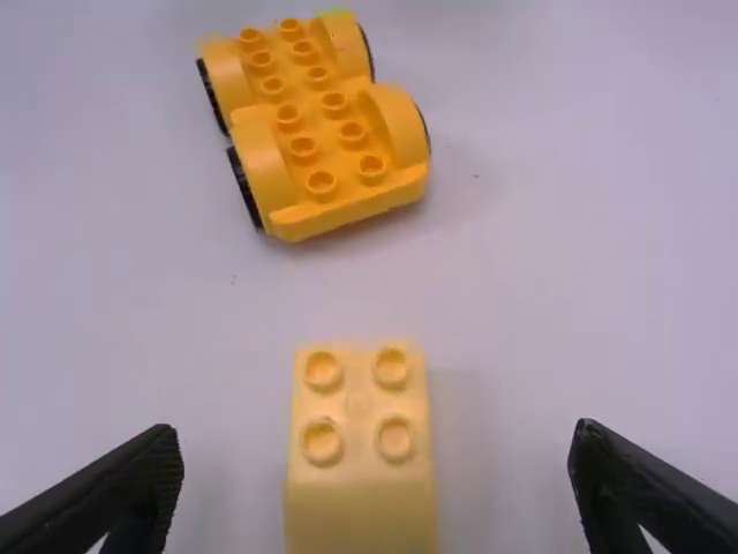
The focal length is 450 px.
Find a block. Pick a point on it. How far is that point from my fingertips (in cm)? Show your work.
Where the fingertips would meet: pixel (373, 448), depth ≈ 9.5 cm
Block: pixel (360, 487), depth ≈ 8.9 cm
Ahead = object depth - fingertip depth = 8.9 - 9.5 = -0.6 cm
Right of the fingertips ≈ -0.3 cm
Down from the fingertips ≈ 0.6 cm
Distance = √(ahead² + right² + down²) = √((-0.6)² + (-0.3)² + 0.6²) = 0.9 cm
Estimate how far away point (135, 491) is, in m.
0.078
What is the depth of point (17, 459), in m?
0.118
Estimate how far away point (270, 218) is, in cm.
12.9
